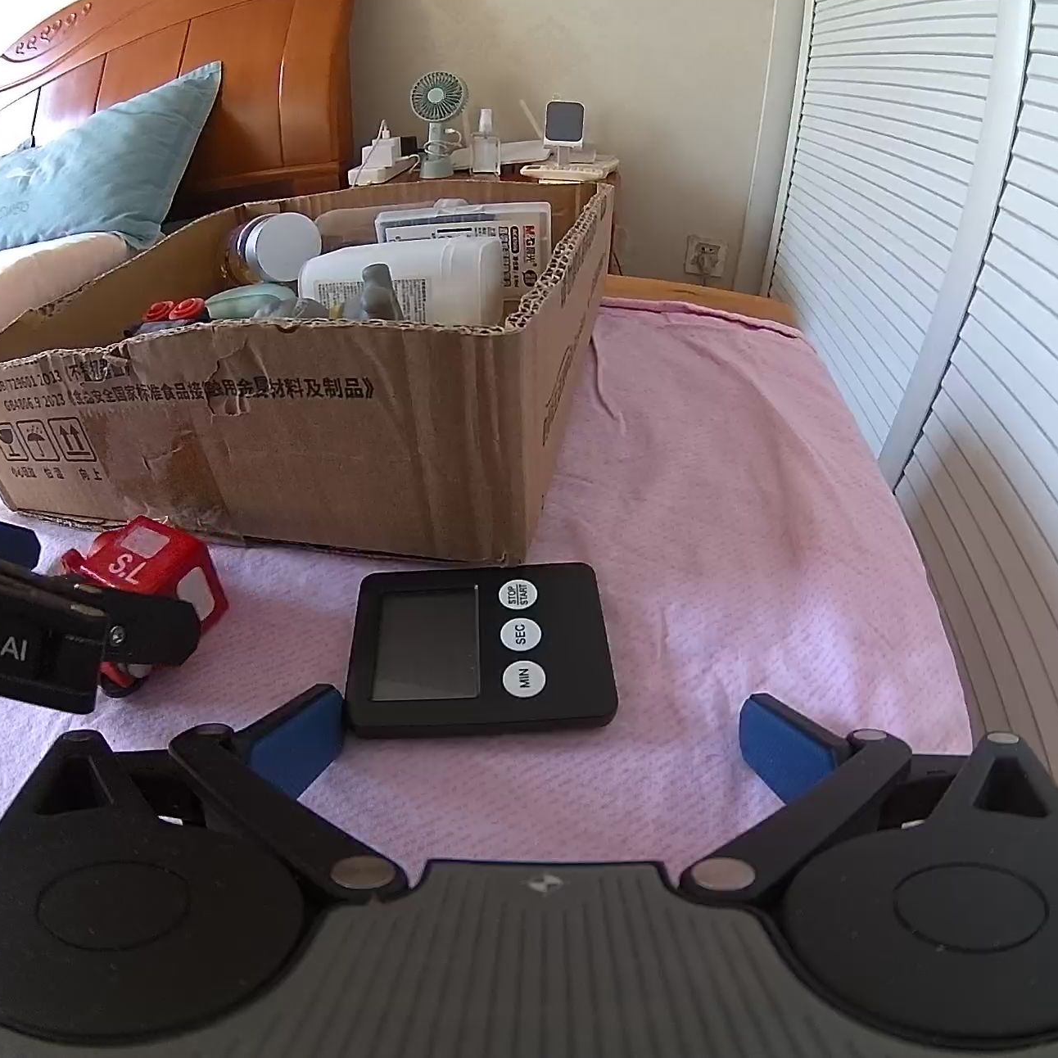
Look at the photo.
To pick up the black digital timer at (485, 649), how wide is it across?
2.7 in.
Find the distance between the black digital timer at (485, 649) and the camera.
6.2 in.
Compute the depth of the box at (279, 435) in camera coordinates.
6.0 in.
